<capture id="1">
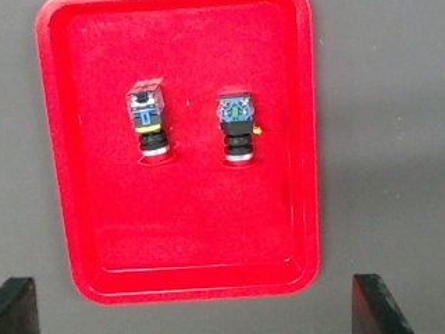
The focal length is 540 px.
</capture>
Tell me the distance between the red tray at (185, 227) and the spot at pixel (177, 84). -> Around 6.3 inches, point to point.
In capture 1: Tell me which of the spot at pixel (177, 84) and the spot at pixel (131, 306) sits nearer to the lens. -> It's the spot at pixel (177, 84).
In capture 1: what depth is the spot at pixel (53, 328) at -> The spot at pixel (53, 328) sits about 25.4 inches away.
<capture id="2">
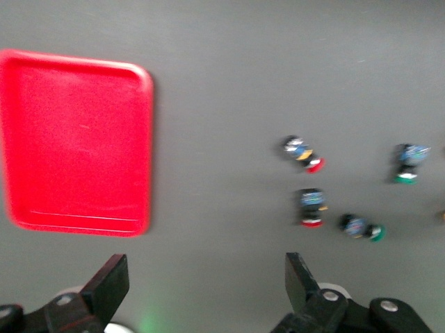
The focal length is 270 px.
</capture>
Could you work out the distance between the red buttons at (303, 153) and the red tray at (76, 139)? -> I'd say 17.0 inches.
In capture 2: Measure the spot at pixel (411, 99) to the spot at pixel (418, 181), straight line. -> About 6.8 inches apart.
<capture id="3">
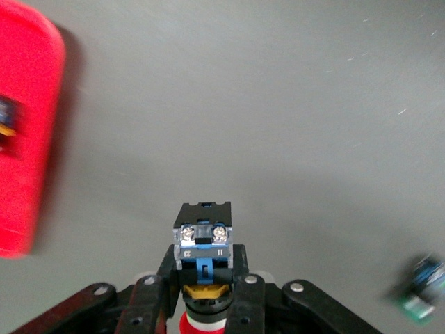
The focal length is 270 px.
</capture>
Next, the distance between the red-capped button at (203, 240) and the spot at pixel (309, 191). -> approx 9.7 inches
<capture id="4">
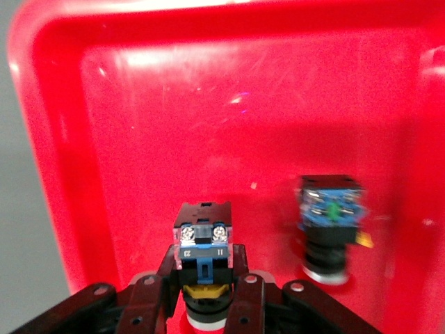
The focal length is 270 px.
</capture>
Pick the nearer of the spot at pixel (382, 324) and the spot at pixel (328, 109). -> That's the spot at pixel (328, 109).
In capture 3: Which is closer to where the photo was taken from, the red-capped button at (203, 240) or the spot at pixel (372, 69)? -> The red-capped button at (203, 240) is nearer the lens.
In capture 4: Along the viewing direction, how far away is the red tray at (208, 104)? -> It's roughly 7.0 inches from the lens.
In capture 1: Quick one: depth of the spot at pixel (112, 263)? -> Looks like 24.2 inches.
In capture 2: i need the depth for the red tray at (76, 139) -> Depth: 20.2 inches.
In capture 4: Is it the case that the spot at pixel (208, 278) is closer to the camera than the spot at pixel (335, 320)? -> nope
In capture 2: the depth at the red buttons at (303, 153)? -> The camera is 19.8 inches from the red buttons at (303, 153).
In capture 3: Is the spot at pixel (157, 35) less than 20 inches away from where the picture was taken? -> yep
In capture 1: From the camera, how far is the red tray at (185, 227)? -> Looks like 23.6 inches.
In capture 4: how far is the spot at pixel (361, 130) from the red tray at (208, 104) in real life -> Approximately 4.0 inches.
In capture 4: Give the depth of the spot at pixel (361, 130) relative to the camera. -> Its depth is about 6.8 inches.
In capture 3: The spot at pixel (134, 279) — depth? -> The depth is 15.8 inches.
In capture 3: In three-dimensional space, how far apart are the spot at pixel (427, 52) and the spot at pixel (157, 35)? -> Approximately 11.7 inches.
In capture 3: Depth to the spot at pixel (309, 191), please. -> 13.3 inches.
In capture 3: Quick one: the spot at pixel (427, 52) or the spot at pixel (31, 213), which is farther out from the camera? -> The spot at pixel (31, 213) is further away.
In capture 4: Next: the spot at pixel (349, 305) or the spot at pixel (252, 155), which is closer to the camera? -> The spot at pixel (252, 155), by the look of it.
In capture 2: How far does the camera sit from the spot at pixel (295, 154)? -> Somewhere near 19.8 inches.
